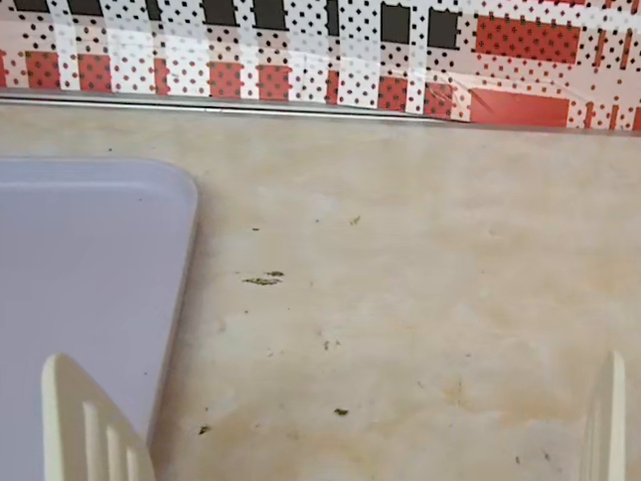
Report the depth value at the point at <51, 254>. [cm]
Roughly 31.3 centimeters.

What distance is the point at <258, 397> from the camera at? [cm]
Somewhere near 25.2 centimeters.

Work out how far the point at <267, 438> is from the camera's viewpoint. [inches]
9.3 inches or so.

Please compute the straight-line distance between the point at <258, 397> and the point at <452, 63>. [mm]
Estimated: 282 millimeters.

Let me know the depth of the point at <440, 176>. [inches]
14.4 inches.

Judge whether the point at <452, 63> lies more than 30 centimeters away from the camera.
yes

